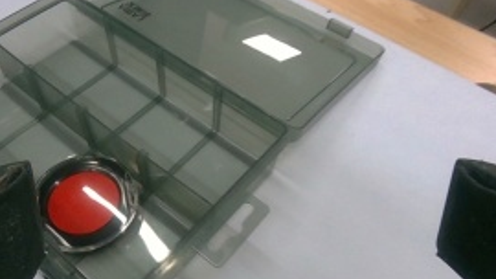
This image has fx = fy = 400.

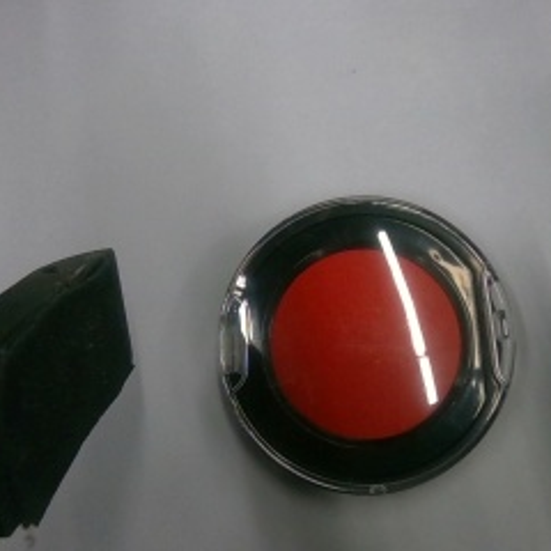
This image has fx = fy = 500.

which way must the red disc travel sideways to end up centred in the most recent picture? left
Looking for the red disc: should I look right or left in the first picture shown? left
